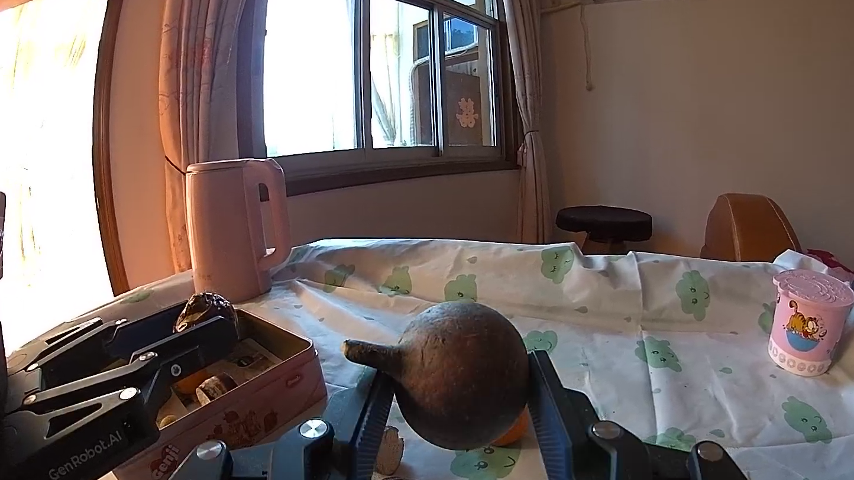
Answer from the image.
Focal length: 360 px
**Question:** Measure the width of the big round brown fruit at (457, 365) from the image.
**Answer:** around 41 mm

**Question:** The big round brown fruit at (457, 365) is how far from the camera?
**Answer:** around 97 mm

